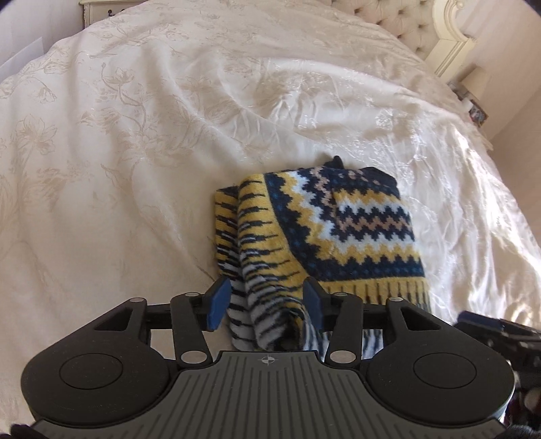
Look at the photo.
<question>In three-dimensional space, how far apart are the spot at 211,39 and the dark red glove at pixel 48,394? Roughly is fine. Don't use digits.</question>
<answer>Can't see any dark red glove</answer>
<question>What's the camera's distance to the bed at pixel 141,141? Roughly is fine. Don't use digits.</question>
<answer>Twenty-four centimetres</answer>
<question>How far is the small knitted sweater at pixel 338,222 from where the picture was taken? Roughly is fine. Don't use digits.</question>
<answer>Twenty-three centimetres</answer>
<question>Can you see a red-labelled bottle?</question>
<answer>No</answer>
